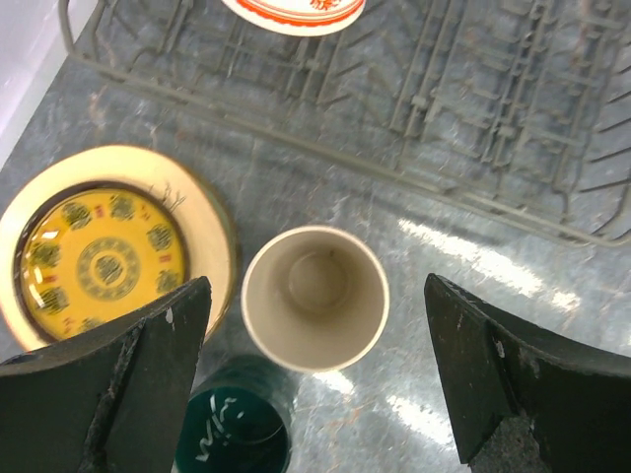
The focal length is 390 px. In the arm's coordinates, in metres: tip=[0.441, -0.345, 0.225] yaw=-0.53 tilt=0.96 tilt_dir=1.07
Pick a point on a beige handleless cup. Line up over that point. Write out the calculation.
Beige handleless cup: at (315, 296)
Going straight down, the gripper lands at: (330, 276)
Error right in the image ≈ -0.013 m
Error up in the image ≈ -0.018 m
Image right, in the arm's axes = (cos(yaw), sin(yaw)) = (cos(-0.53), sin(-0.53)) = (0.863, -0.506)
Image up, in the arm's axes = (-sin(yaw), cos(yaw)) = (0.506, 0.863)
Move = error right × image right + error up × image up = -0.013 × (0.863, -0.506) + (-0.018) × (0.506, 0.863) = (-0.020, -0.009) m
Target = tip + move = (0.441, -0.345) + (-0.020, -0.009) = (0.421, -0.354) m
Distance to move = √((-0.020)² + (-0.009)²) = 0.022 m
Already lined up (within 0.02 m)? 0.022 ≥ 0.02, so no
